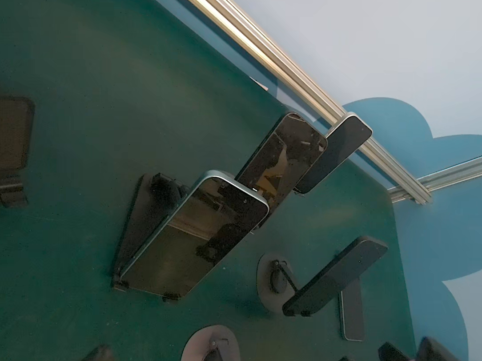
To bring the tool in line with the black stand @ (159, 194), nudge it left.
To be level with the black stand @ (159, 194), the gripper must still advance 246 mm.
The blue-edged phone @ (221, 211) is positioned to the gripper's left.
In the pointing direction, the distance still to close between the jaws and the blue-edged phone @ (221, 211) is 155 mm.
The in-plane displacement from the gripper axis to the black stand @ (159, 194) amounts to 118 mm left and 81 mm down.
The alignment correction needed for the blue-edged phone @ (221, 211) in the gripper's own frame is 33 mm left and 47 mm down.
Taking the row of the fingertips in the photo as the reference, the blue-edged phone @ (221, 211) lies above it.
